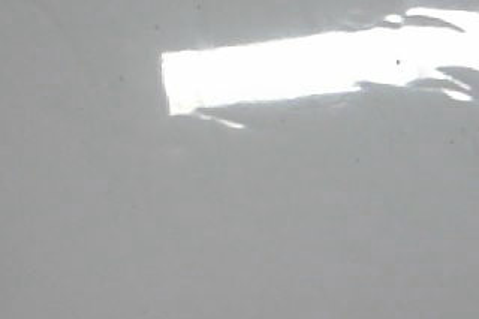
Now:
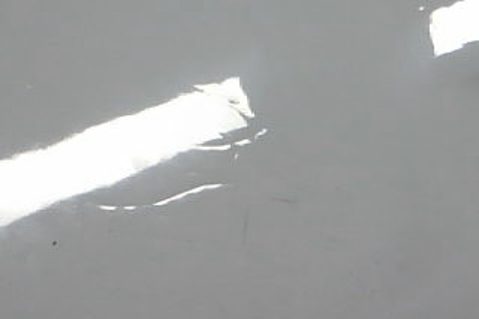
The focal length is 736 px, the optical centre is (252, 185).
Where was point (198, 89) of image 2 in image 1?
out of view
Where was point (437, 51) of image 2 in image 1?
out of view
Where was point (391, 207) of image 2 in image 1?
out of view
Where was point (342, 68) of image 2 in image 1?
out of view
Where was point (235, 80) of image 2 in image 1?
out of view
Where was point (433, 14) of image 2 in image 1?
out of view
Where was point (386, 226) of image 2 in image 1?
out of view
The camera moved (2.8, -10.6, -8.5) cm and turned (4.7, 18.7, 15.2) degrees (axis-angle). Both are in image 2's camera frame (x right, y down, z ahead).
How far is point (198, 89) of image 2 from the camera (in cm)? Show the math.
Same point in image 1: out of view, so can't triangulate
Estimated depth ≈ 34.0 cm
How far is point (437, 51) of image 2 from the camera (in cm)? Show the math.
Same point in image 1: out of view, so can't triangulate
Estimated depth ≈ 40.7 cm
